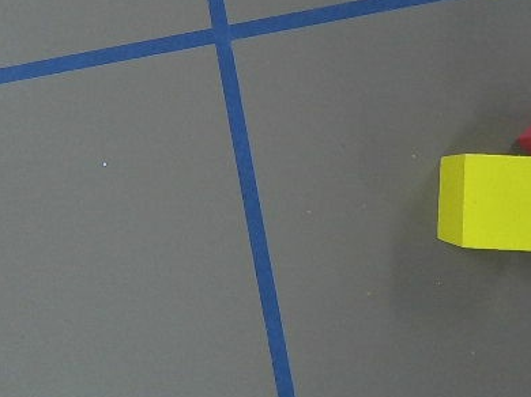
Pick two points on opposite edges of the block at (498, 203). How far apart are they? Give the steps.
Actual size ≈ 4.9 cm
Opposite edges: (497, 249), (501, 156)
Apparent size = √((501 − 497)² + (249 − 156)²) = 93 px
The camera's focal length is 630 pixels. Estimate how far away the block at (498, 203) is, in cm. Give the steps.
Depth = focal length × actual size ÷ apparent size = 630 × 4.9 ÷ 93 = 33.2 cm
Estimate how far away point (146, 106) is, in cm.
39.4
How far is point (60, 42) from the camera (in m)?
0.40
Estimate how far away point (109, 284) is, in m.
0.39
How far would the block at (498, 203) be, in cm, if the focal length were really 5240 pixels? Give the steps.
Depth = focal length × actual size ÷ apparent size = 5240 × 4.9 ÷ 93 = 276.1 cm
